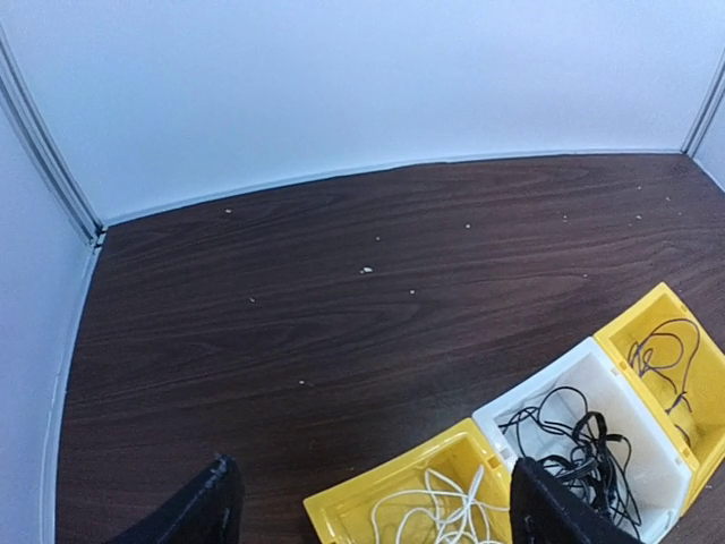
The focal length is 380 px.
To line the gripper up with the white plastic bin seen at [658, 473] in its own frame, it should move 21.8 centimetres to the right and 13.2 centimetres down.
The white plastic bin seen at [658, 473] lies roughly 26.4 centimetres from the fingertips.
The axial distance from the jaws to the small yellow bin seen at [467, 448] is 10.0 centimetres.
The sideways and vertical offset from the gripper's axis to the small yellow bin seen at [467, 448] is 5.9 centimetres to the right and 10.4 centimetres down.
